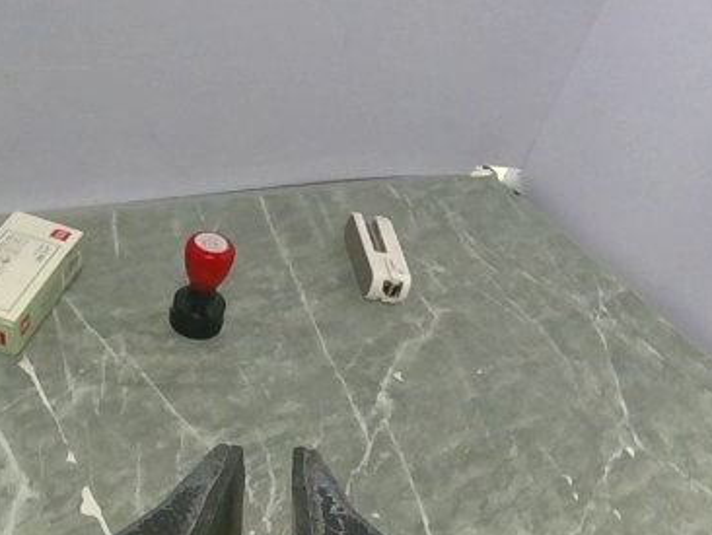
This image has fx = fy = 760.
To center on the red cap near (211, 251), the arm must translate left.
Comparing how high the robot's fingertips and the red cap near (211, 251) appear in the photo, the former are lower.
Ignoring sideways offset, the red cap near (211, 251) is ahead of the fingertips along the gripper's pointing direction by 32 centimetres.
